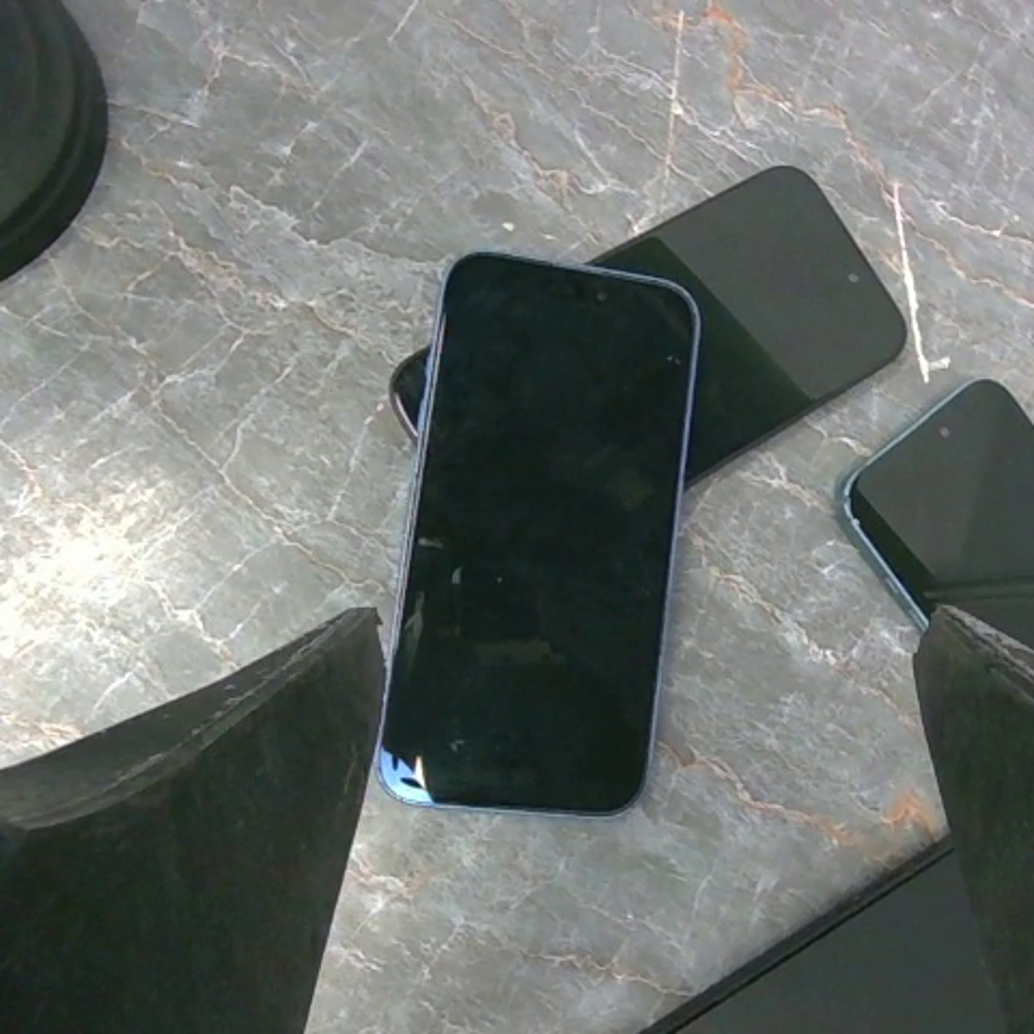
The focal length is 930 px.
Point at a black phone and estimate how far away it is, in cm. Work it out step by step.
Position in the image: (761, 257)
Endpoints: (693, 208), (805, 415)
Size in pixels = √((805 - 693)² + (415 - 208)²) = 235 px
True size ≈ 7.1 cm
Distance = focal length × true size / size in pixels = 930 × 7.1 / 235 = 28.1 cm
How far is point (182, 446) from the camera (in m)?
0.24
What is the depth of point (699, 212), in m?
0.28
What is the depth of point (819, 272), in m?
0.28
